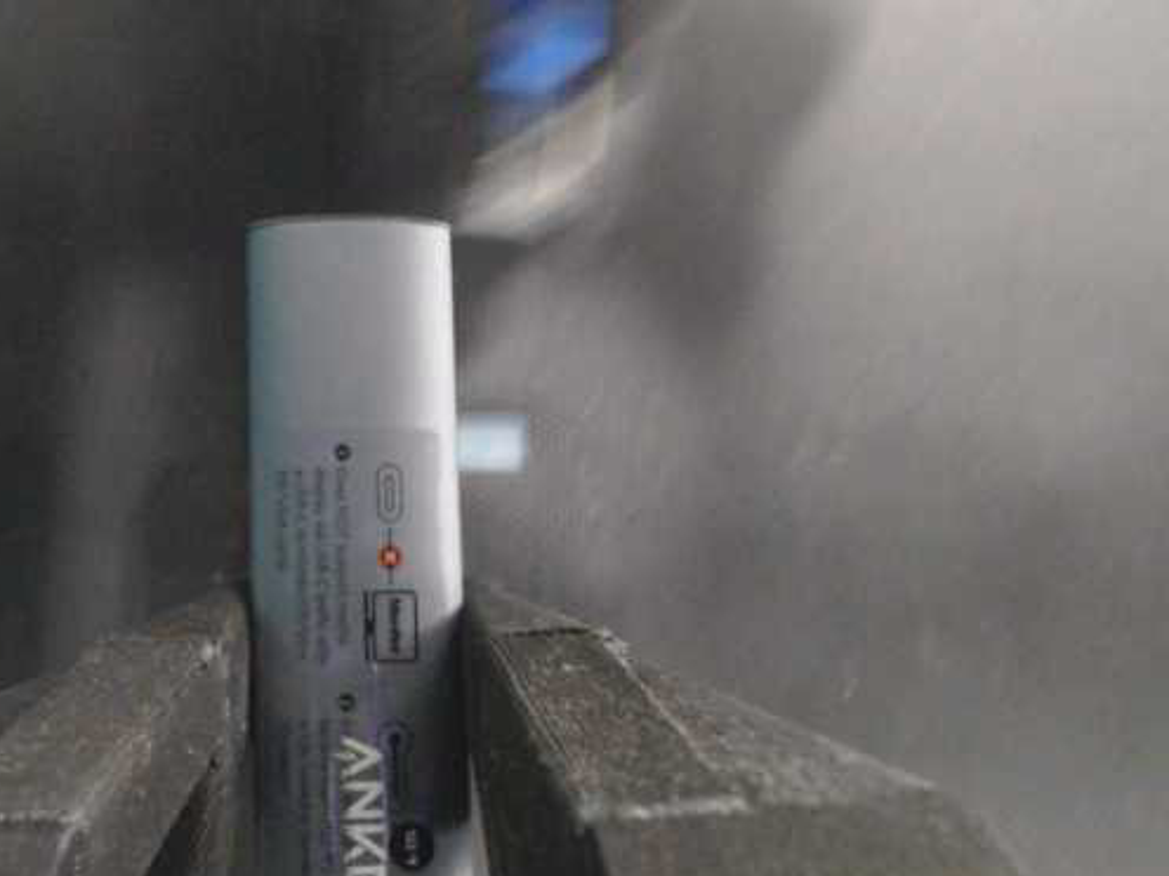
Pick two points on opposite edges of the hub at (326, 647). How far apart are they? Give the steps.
True size ≈ 1.9 cm
Edges: (252, 649), (452, 644)
Size in pixels = √((452 − 252)² + (649 − 644)²) = 200 px
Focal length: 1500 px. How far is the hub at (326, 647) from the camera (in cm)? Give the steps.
Depth = focal length × true size / size in pixels = 1500 × 1.9 / 200 = 14.2 cm
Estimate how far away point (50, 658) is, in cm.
19.4
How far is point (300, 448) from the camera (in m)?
0.15
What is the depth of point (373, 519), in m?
0.14
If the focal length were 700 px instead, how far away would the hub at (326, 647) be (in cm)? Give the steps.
Depth = focal length × true size / size in pixels = 700 × 1.9 / 200 = 6.7 cm
